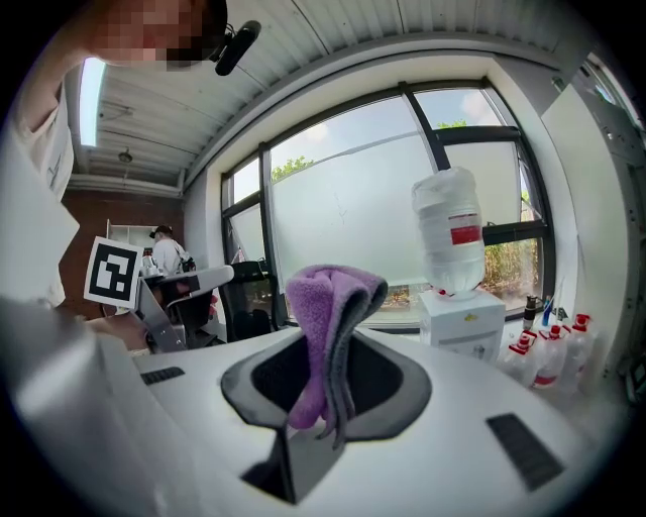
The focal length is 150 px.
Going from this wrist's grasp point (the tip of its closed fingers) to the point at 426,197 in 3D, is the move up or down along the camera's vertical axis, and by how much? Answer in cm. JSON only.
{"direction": "up", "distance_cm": 26.2}

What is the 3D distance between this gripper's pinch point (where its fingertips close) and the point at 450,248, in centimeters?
55.0

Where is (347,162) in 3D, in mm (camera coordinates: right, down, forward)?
(198, -829, 1232)

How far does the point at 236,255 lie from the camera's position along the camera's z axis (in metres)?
2.043

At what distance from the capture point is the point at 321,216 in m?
1.381

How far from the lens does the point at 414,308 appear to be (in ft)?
3.581

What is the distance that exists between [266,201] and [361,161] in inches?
42.46

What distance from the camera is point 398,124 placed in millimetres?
1005

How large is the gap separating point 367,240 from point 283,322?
126.4cm

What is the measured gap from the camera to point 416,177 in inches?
39.51

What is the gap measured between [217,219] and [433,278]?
2522 mm

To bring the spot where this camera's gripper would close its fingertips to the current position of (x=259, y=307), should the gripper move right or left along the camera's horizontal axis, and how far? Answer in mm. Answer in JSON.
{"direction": "left", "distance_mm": 539}

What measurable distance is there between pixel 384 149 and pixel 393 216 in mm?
584

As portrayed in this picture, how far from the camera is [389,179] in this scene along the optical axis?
1095mm

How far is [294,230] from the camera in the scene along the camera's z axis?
1529 mm

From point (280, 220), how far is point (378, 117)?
4.650ft

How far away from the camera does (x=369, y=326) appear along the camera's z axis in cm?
122.0

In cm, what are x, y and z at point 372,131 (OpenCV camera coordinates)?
(42.1, -109.5, 110.6)

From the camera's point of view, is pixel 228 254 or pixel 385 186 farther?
pixel 228 254

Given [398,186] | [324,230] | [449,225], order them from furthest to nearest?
[324,230] → [398,186] → [449,225]

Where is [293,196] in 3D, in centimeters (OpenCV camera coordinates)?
(-33.6, -60.9, 151.0)

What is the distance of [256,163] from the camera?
1753 millimetres

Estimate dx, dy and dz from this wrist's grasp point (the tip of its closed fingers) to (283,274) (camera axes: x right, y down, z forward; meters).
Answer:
(-0.459, 0.160, 1.526)

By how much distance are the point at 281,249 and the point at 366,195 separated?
1.032 m

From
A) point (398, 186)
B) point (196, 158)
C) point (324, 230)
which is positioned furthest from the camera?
point (196, 158)

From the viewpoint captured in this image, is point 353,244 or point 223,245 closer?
point 353,244

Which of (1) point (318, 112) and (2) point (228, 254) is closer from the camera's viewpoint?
(1) point (318, 112)
